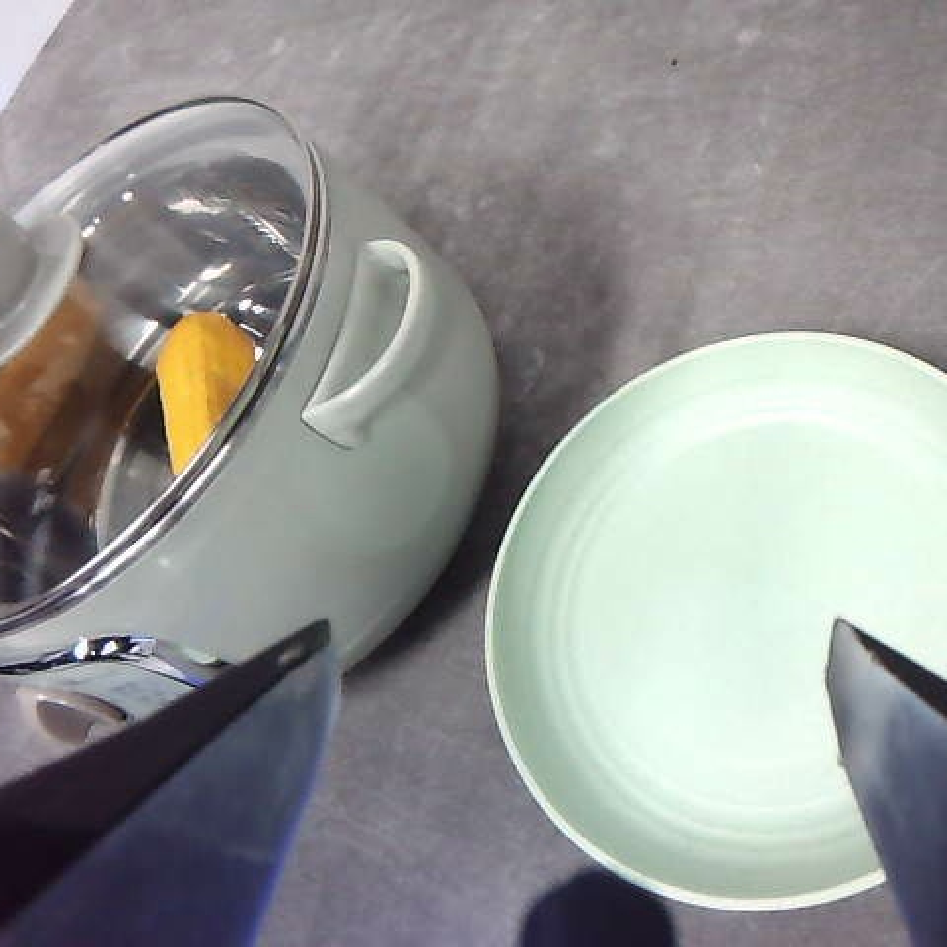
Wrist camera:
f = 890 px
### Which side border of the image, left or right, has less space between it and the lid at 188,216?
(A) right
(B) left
B

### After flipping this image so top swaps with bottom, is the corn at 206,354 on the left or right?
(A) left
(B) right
A

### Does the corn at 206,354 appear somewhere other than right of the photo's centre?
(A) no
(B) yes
B

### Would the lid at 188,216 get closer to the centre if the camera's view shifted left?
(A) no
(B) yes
B

